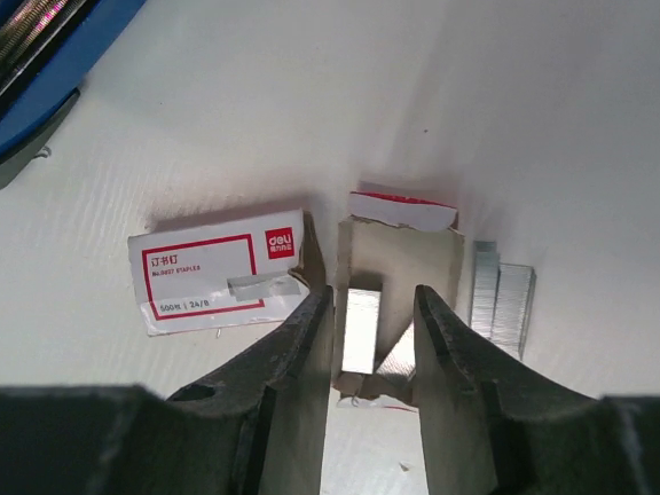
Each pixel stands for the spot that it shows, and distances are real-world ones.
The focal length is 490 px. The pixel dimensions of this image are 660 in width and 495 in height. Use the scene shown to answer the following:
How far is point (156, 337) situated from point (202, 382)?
0.142 meters

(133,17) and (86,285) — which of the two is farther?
(86,285)

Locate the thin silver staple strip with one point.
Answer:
(361, 331)

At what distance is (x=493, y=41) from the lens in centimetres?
14.8

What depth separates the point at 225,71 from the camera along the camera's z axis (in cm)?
17.1

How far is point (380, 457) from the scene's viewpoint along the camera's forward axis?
0.208 metres

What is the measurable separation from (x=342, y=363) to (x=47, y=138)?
0.137 m

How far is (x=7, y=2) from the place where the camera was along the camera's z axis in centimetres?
15.4

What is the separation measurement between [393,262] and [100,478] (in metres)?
0.150

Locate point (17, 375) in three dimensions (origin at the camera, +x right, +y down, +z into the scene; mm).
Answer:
(-140, 58, 237)

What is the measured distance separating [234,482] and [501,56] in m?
0.143

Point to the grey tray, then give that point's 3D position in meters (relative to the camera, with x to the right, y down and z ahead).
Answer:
(405, 262), at (0.028, 0.006, 0.177)

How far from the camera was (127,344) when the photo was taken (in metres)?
0.218

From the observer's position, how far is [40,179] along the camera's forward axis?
201 mm

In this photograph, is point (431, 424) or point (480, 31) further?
point (480, 31)

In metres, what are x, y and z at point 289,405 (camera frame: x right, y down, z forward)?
(-0.006, 0.022, 0.071)

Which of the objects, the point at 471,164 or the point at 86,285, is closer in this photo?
the point at 471,164

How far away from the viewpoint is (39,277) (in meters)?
0.217

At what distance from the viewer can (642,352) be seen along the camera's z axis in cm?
16.7
